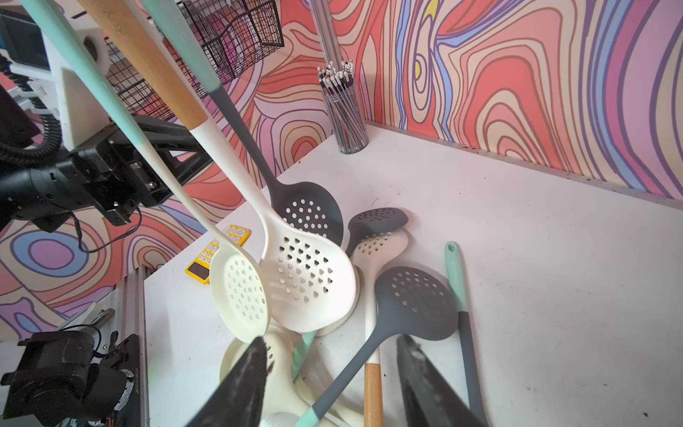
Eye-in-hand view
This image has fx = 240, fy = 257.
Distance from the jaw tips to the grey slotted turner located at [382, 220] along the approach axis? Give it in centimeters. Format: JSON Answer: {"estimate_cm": 27.7}
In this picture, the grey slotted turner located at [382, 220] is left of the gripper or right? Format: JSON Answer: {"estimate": "right"}
